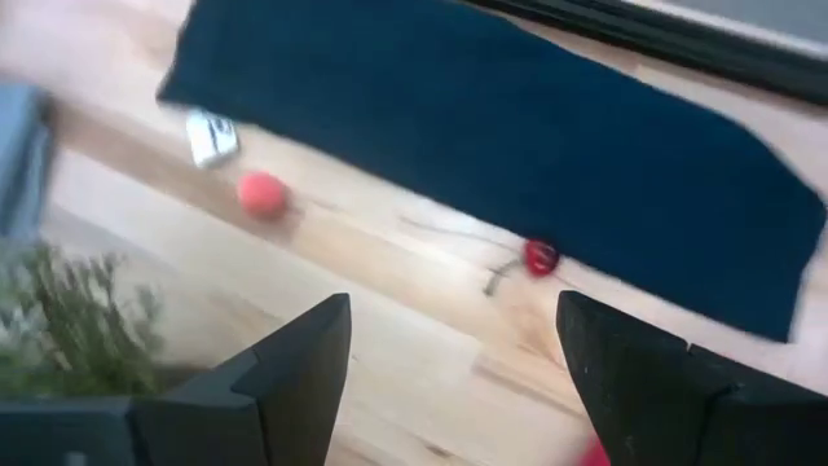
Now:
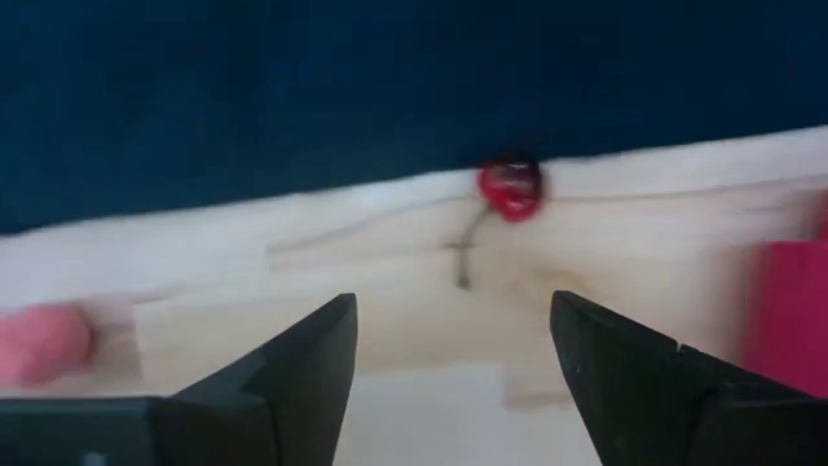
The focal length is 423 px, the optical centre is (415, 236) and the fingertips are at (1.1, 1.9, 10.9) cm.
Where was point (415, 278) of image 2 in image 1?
[463, 276]
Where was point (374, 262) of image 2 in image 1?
[448, 255]
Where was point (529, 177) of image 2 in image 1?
[552, 257]
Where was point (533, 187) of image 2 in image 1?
[551, 262]
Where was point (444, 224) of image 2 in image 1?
[494, 257]
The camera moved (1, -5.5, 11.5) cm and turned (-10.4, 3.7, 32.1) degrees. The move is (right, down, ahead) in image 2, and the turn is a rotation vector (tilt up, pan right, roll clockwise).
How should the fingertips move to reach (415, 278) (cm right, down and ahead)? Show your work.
Match in image 1: (463, 276)
Lens distortion: small
With the camera's turn undone = (463, 276) rotated by (10.4, -3.7, -32.1) degrees = (430, 179)
Disparity in y = 179 − 278 = -99 px
Pixels from centre = 179 − 236 = -57 px
Depth = (focal length × move down − pixels from centre × move ahead) ÷ disparity = (423 × (-5.5) − (-57) × 11.5) ÷ (-99) = (-2326.5 − (-655.5)) ÷ (-99) = -1671 ÷ (-99) = 16.9 cm
Right of the camera = (x − centre x) × depth ÷ focal length = (415 − 415) × 16.9 ÷ 423 = 0.0 cm
Down from the camera = (y − centre y) × depth ÷ focal length = (278 − 236) × 16.9 ÷ 423 = 1.7 cm
Offset = (right, down, depth) − fingertips = (0.0, 1.7, 16.9) − (1.1, 1.9, 10.9) = (-1.1, -0.2, 6.0) cm
Between the fingers? no
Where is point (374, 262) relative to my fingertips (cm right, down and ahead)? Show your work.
Match in image 1: (448, 255)
Lens distortion: small
With the camera's turn undone = (448, 255) rotated by (10.4, -3.7, -32.1) degrees = (406, 169)
Disparity in y = 169 − 262 = -93 px
Pixels from centre = 169 − 236 = -67 px
Depth = (focal length × move down − pixels from centre × move ahead) ÷ disparity = (423 × (-5.5) − (-67) × 11.5) ÷ (-93) = (-2326.5 − (-770.5)) ÷ (-93) = -1556 ÷ (-93) = 16.7 cm
Right of the camera = (x − centre x) × depth ÷ focal length = (374 − 415) × 16.7 ÷ 423 = -1.6 cm
Down from the camera = (y − centre y) × depth ÷ focal length = (262 − 236) × 16.7 ÷ 423 = 1.0 cm
Offset = (right, down, depth) − fingertips = (-1.6, 1.0, 16.7) − (1.1, 1.9, 10.9) = (-2.7, -0.9, 5.8) cm
Between the fingers? no
